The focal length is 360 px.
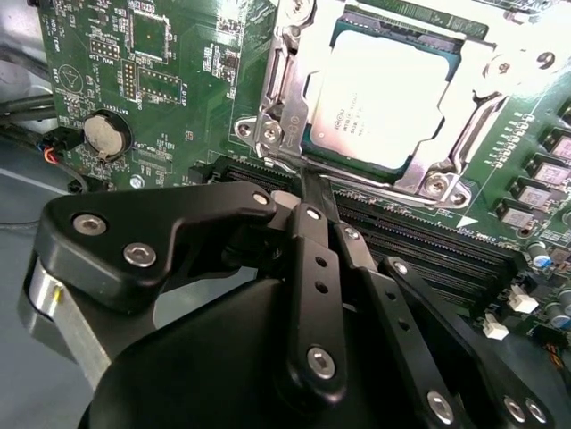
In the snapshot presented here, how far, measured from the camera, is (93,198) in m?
0.08

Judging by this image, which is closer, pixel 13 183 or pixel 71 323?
pixel 71 323

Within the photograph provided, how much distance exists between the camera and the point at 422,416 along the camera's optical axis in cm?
6.1

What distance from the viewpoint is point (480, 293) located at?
0.17m

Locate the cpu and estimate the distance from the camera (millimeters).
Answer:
[379, 99], 125 millimeters

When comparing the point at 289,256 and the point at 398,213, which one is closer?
the point at 289,256

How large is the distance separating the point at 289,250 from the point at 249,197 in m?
0.02

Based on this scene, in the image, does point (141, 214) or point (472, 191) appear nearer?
point (141, 214)

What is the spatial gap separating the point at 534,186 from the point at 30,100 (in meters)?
0.24

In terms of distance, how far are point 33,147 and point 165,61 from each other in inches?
4.81

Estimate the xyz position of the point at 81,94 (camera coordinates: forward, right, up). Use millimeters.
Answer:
(163, -94, 55)

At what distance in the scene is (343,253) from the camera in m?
0.11

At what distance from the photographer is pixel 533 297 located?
145 mm

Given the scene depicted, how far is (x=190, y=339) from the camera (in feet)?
0.21

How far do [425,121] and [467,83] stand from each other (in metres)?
0.02

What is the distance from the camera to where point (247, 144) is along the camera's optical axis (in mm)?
156

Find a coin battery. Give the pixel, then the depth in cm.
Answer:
[106, 135], 16.5 cm

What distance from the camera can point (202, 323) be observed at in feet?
0.22

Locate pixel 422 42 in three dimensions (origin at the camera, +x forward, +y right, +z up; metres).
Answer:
(0.114, 0.045, 0.055)
